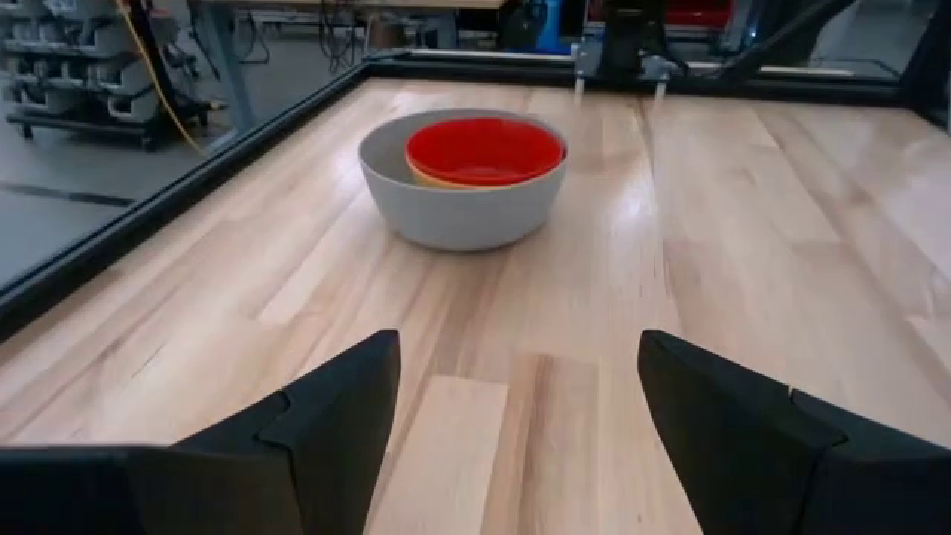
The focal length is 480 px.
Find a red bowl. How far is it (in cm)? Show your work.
Location: (483, 150)
Endpoints: (406, 152), (563, 152)
Size in pixels = 563 - 406 = 157 px
Actual size: about 11.9 cm
Distance = focal length * actual size / size in pixels = 480 * 11.9 / 157 = 36.4 cm
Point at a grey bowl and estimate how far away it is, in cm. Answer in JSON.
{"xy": [453, 220], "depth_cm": 31.4}
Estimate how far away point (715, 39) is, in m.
3.21
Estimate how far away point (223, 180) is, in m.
0.43
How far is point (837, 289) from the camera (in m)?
0.32
